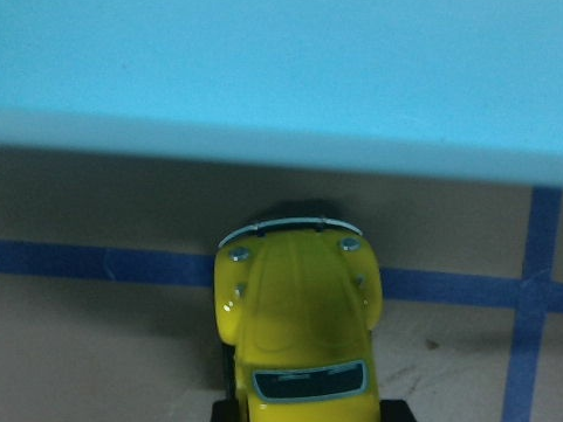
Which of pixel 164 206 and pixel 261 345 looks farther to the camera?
pixel 164 206

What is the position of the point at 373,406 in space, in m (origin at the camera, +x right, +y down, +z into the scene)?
(0.024, 0.050, 0.138)

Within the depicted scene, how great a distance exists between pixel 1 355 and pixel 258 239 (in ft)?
0.288

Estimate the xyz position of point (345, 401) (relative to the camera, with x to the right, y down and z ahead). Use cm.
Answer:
(1.6, 4.8, 13.5)

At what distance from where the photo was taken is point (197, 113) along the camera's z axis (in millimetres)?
161

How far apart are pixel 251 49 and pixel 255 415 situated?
0.339 feet

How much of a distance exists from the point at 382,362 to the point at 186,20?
0.404 feet

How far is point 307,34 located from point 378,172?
47mm

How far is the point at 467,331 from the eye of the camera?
0.179 m

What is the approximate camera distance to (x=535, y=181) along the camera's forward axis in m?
0.176

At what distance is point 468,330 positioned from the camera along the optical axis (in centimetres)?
17.9

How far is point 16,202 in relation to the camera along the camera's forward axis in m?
0.161

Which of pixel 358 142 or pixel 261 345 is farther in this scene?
pixel 358 142

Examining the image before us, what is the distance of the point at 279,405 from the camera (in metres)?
0.134

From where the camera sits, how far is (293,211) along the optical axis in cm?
17.0

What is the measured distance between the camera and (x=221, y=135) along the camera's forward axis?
163 millimetres

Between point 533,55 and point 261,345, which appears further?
point 533,55

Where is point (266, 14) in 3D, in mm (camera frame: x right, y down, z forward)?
(-5, -58, 163)

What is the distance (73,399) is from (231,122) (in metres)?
0.100

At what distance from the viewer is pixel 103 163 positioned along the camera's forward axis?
0.162 metres

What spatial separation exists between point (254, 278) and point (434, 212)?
0.210 ft
